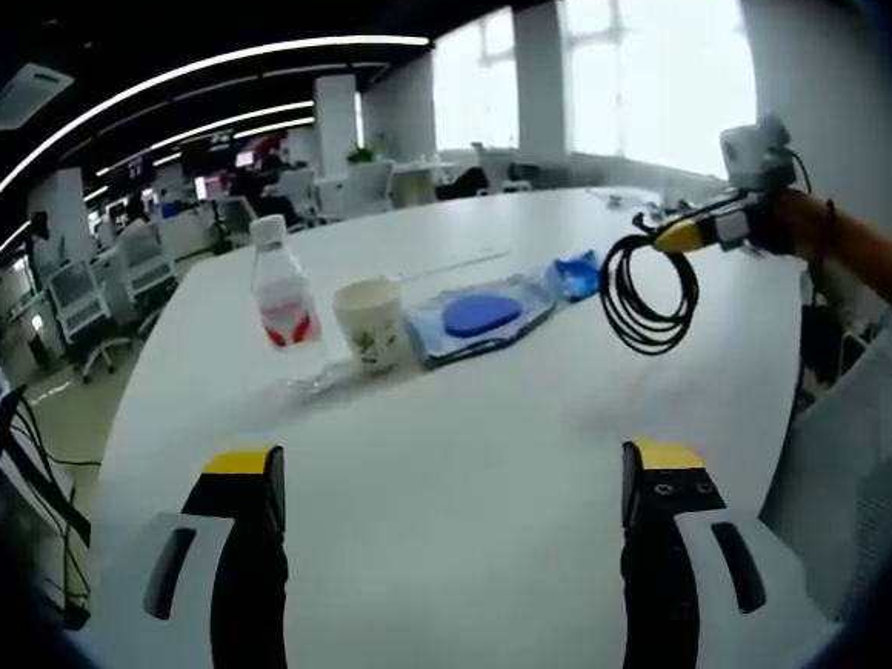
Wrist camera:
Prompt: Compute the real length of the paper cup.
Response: 9.8 centimetres.

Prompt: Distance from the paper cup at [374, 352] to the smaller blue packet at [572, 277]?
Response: 33.7 centimetres.

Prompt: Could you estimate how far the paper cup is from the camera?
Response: 32.2 centimetres.

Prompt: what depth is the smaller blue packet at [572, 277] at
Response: 49.1 centimetres.

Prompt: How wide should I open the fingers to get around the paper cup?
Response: 6.0 centimetres.

